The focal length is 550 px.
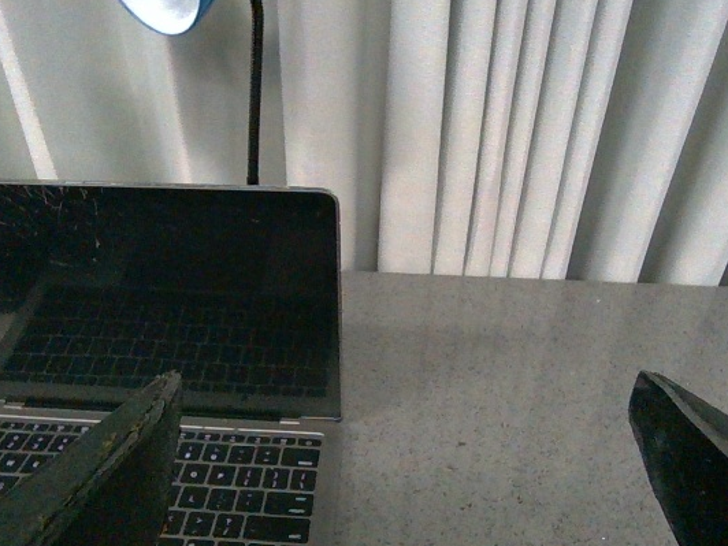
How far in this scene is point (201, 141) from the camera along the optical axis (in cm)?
55.3

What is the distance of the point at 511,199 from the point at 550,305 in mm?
121

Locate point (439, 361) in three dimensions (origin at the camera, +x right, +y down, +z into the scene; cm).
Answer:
(6.9, 8.1, 49.8)

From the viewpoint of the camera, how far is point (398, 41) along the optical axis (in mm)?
489

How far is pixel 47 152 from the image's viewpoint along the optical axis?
0.554 m

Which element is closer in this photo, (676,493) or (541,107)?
(676,493)

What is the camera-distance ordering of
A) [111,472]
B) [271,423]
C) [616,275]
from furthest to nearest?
[616,275] > [271,423] > [111,472]

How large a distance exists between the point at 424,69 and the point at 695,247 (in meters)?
0.366

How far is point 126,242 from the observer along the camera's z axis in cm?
31.3

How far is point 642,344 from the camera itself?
527 millimetres

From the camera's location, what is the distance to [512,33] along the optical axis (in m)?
0.466

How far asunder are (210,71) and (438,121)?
0.744ft

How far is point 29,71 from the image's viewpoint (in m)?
0.509

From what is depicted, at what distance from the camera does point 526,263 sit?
61.6 centimetres

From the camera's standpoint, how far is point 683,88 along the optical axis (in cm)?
49.6

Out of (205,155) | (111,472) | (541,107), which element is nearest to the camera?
(111,472)

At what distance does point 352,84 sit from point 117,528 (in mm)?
494

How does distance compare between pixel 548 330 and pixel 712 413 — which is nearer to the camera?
pixel 712 413

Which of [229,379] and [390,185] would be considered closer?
[229,379]

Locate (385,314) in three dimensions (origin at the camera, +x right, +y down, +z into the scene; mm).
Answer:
(22, 42, 560)

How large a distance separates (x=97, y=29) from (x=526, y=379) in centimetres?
53.1

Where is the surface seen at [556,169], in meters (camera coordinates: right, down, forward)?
(0.191, -0.103, 0.541)

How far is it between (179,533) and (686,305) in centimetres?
53.8
